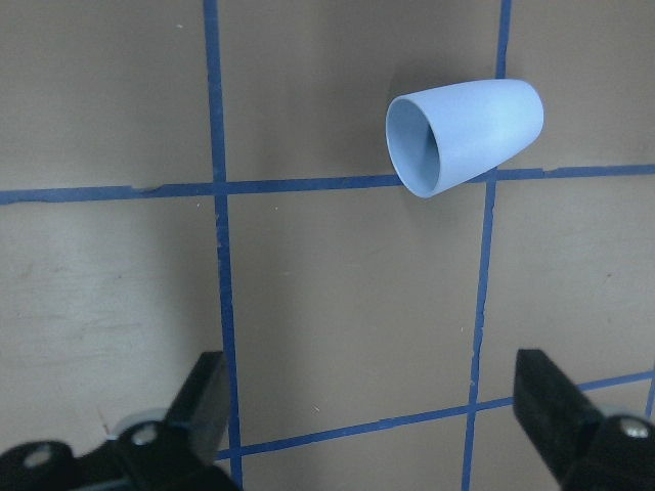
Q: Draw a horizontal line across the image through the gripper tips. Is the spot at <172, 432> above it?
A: No.
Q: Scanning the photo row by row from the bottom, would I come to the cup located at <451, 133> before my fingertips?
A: No.
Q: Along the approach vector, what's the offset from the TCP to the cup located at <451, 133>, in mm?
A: Approx. 195mm.
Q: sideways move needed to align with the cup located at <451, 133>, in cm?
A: 6.5cm to the right.
